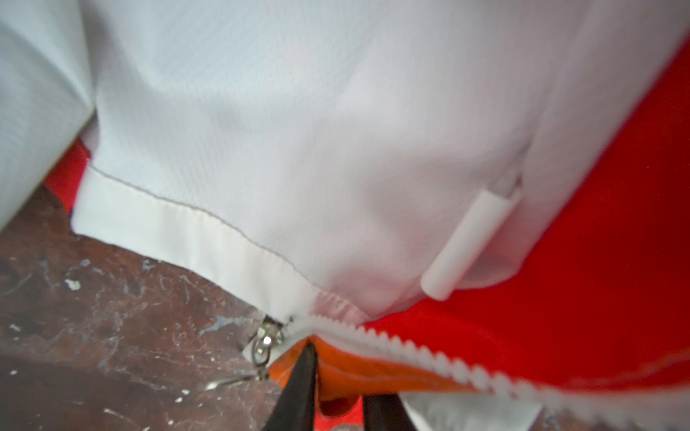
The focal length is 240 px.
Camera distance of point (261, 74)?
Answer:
The depth is 7.0 cm.
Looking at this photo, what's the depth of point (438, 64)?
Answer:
Close to 6.6 cm.
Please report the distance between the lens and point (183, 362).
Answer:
10.8 cm from the camera.
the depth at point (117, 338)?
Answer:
It's roughly 10.8 cm from the lens.
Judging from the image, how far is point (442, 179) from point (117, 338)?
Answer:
They're about 14.8 cm apart.
